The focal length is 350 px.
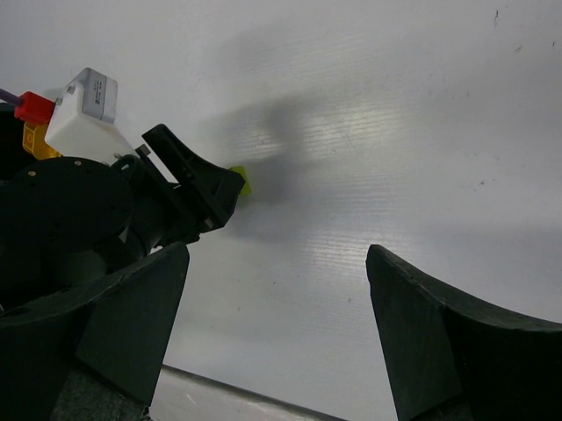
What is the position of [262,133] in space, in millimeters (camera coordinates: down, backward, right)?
(-80, -366, -26)

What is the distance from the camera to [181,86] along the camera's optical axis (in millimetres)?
414

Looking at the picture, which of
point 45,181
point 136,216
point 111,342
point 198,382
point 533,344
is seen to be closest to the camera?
point 533,344

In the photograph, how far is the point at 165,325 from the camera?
12.5 cm

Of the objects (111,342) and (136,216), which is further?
(136,216)

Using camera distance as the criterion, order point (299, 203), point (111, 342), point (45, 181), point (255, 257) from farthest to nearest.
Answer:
point (255, 257) → point (299, 203) → point (45, 181) → point (111, 342)

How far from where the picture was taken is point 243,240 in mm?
401

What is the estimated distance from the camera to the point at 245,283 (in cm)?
40.9

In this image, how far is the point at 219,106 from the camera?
39.0 centimetres

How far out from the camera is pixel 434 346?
79 mm

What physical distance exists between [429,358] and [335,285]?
272mm

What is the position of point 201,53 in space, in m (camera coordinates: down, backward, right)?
(-0.178, -0.392, -0.098)

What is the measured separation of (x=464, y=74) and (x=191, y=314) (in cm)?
41.5

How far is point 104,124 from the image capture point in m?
0.259

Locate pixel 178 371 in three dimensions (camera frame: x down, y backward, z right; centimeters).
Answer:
(23.7, -49.8, -15.9)

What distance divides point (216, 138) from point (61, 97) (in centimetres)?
16.6

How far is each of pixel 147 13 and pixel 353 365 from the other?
1.566 feet

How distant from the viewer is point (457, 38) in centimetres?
26.5

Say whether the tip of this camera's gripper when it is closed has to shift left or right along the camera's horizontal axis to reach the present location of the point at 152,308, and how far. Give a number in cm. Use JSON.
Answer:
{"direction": "left", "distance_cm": 3.9}

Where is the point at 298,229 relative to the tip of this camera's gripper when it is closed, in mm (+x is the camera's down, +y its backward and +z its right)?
(3, -213, 16)

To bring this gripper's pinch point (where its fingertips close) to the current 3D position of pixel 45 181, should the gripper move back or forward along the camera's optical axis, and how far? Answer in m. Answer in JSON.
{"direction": "forward", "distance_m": 0.019}

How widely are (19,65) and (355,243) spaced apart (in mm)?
658

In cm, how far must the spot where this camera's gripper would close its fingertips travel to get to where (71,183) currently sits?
11.3

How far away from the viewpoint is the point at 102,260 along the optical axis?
0.171m

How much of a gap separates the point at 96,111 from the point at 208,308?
0.284m

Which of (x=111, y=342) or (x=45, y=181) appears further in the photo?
(x=45, y=181)

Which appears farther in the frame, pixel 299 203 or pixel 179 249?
pixel 299 203
